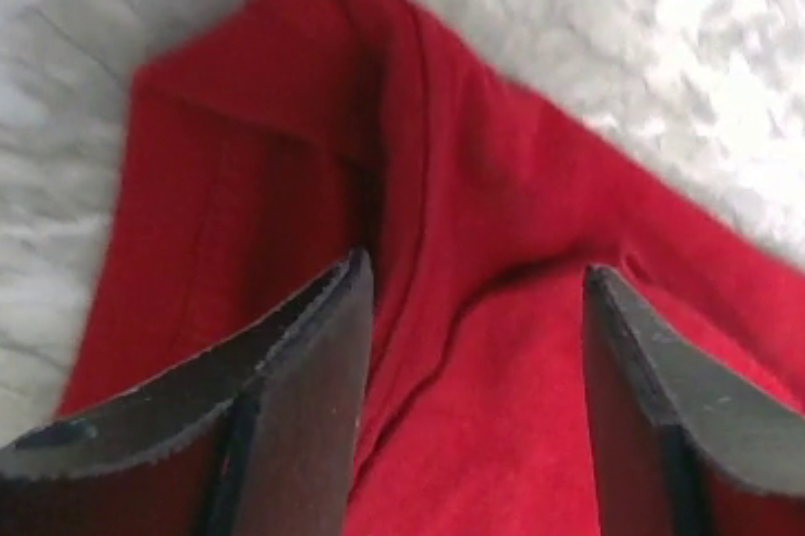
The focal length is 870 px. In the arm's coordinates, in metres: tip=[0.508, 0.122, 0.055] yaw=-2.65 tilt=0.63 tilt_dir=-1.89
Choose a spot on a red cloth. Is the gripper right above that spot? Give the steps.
Red cloth: at (328, 125)
Where the gripper would land: (413, 207)
Error right in the picture ≈ -0.014 m
Error up in the picture ≈ 0.019 m
Picture right, in the arm's axes = (cos(yaw), sin(yaw)) = (cos(-2.65), sin(-2.65)) = (-0.882, -0.472)
Picture up, in the arm's axes = (-sin(yaw), cos(yaw)) = (0.472, -0.882)
Move = error right × picture right + error up × picture up = -0.014 × (-0.882, -0.472) + 0.019 × (0.472, -0.882) = (0.021, -0.010) m
Target = tip + move = (0.508, 0.122) + (0.021, -0.010) = (0.529, 0.112) m
Length of the move = √(0.021² + (-0.010)²) = 0.023 m
Lined up (within 0.02 m)? 0.023 ≥ 0.02, so no
